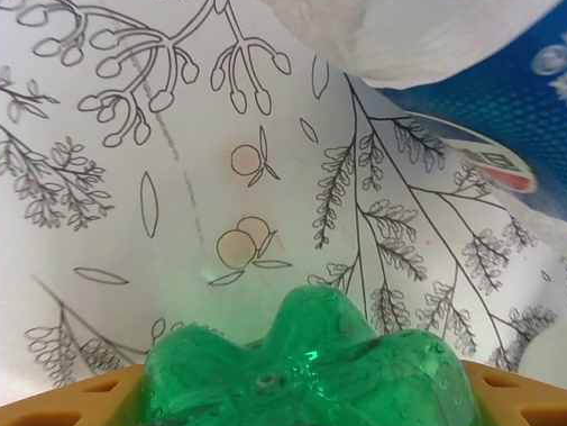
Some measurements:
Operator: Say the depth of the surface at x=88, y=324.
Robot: 9.7 cm
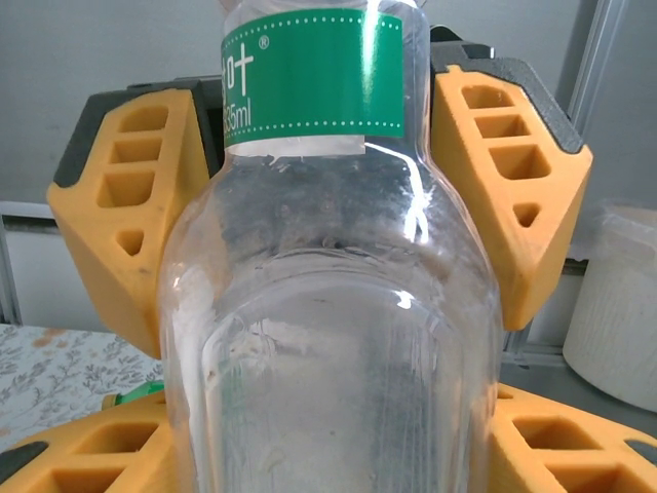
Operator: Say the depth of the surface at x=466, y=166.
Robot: 8.1 cm
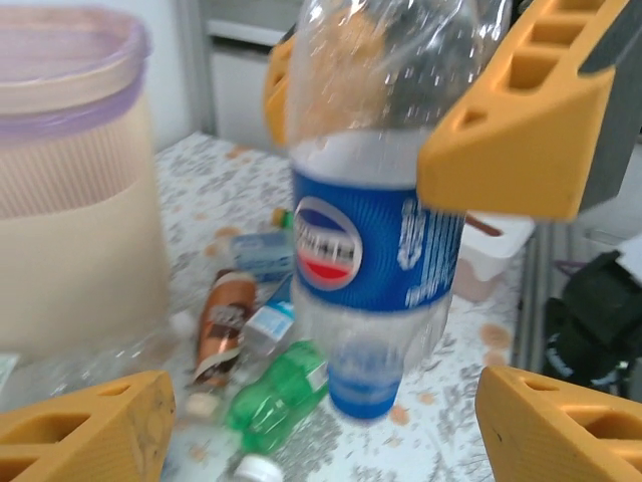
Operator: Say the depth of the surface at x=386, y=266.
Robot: 10.9 cm
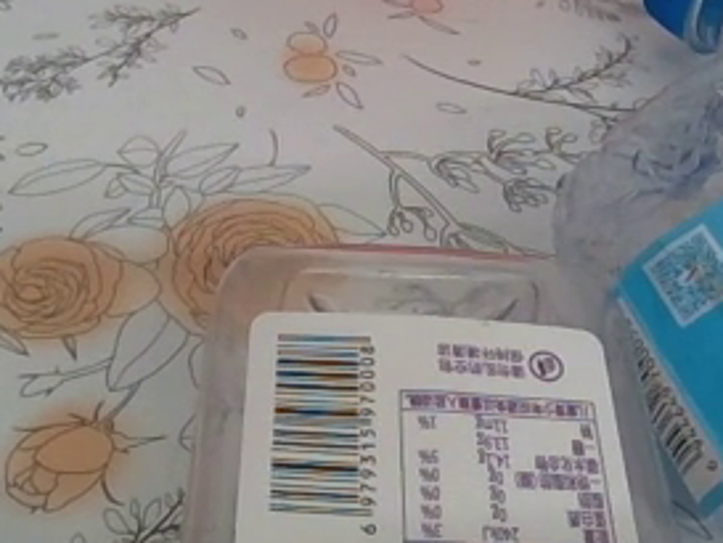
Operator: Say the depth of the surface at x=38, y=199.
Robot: 21.9 cm
